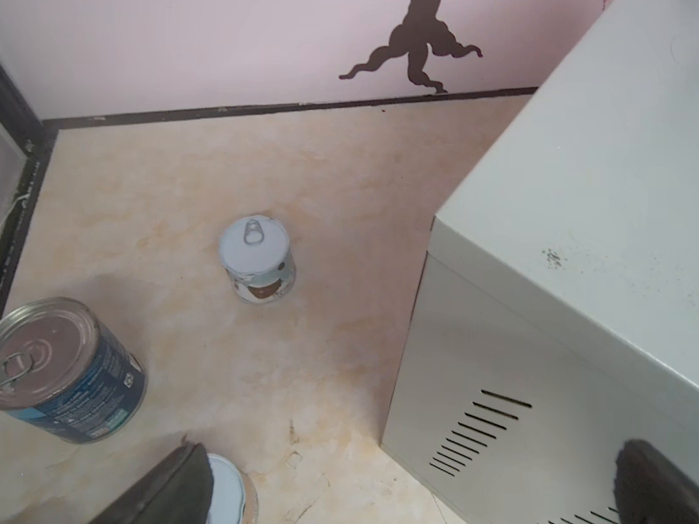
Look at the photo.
Question: Confirm or deny: the short can at pixel (254,247) is wider than 20cm. Write 1 for yes and 0 for no.
Answer: 0

Question: Which object lies further away from the lens, the small dark-labelled can at pixel (54,369) or the short can at pixel (254,247)?
Answer: the short can

